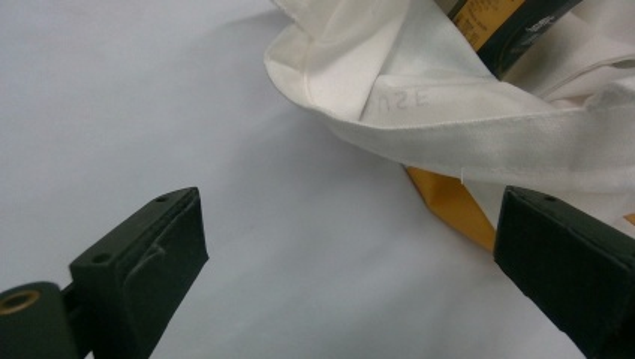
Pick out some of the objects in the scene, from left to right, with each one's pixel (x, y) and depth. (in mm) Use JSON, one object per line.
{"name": "white cloth bag", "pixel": [396, 80], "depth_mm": 180}
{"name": "orange object", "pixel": [447, 198], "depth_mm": 192}
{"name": "orange object", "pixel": [478, 20], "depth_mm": 179}

